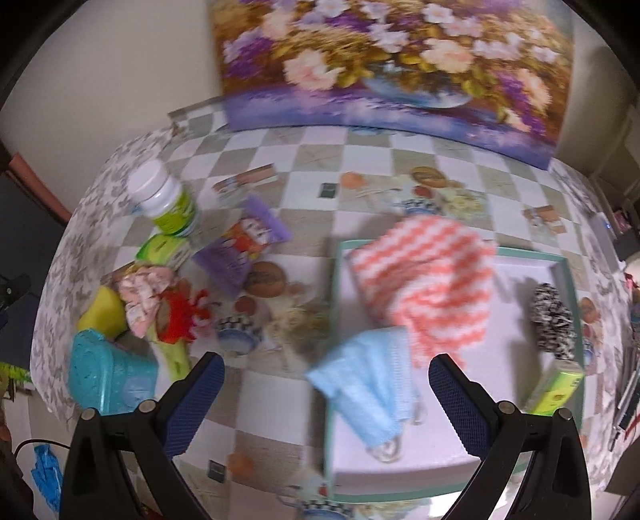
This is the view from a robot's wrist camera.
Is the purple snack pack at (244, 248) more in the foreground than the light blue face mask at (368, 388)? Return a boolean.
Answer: False
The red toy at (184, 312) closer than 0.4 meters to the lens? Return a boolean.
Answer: True
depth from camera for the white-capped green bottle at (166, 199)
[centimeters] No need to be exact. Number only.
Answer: 22
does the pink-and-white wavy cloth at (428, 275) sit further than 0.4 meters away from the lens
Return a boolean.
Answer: False
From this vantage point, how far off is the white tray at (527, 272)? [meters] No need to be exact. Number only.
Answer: 0.22
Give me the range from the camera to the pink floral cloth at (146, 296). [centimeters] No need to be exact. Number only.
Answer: 21
